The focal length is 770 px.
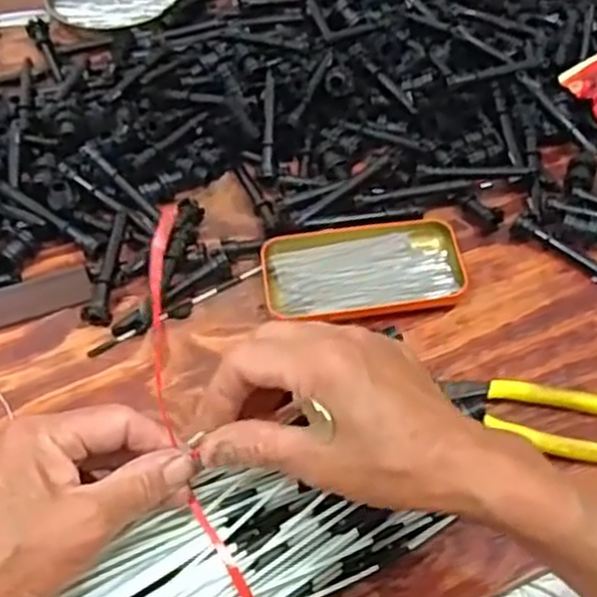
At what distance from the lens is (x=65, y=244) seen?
24.33 inches

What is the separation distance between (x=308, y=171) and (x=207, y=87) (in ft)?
0.394

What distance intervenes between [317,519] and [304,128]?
1.242ft

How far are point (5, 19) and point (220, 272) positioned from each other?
41.1 cm

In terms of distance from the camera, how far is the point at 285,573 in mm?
389

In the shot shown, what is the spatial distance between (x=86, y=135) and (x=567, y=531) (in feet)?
1.705

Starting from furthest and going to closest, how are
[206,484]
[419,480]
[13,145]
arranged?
1. [13,145]
2. [206,484]
3. [419,480]

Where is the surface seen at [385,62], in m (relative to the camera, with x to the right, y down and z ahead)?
(0.080, -0.209, 0.701)

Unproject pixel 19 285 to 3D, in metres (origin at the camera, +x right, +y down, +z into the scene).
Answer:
(-0.207, -0.008, 0.599)

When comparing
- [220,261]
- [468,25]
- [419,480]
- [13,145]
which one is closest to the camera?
[419,480]

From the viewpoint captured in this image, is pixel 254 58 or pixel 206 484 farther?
pixel 254 58

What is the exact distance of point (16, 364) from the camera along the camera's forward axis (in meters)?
0.554

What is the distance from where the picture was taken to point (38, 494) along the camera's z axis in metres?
0.332

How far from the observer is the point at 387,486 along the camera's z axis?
0.324 m

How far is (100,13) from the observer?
82.6cm

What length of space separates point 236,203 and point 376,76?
0.175 meters

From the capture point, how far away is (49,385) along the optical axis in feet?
1.776

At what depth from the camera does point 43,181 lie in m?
0.639

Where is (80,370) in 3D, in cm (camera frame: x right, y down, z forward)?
(-15.0, 5.1, 54.9)

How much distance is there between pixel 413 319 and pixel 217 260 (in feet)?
0.494

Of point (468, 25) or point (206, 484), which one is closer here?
point (206, 484)

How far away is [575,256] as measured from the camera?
0.575 metres

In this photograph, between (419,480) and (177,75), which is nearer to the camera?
(419,480)
